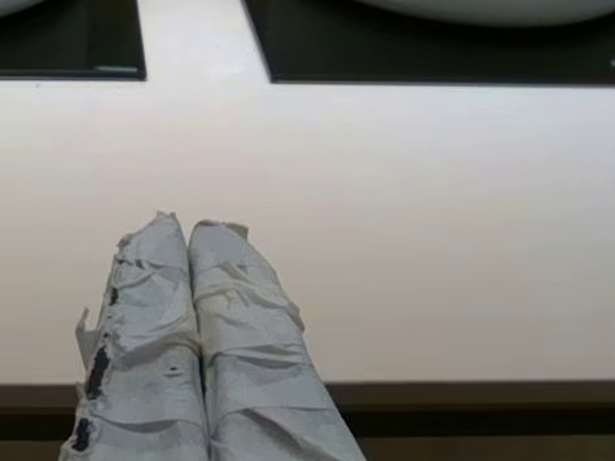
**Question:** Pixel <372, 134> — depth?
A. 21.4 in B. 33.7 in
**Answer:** A.

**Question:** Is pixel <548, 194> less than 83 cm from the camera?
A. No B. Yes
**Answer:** B.

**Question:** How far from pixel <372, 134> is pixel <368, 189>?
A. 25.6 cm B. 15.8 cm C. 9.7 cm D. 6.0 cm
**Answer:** D.

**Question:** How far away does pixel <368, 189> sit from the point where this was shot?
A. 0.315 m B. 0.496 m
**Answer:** B.

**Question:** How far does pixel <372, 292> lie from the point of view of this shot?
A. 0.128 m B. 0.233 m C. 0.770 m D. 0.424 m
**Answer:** D.

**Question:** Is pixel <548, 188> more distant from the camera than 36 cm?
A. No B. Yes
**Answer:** B.

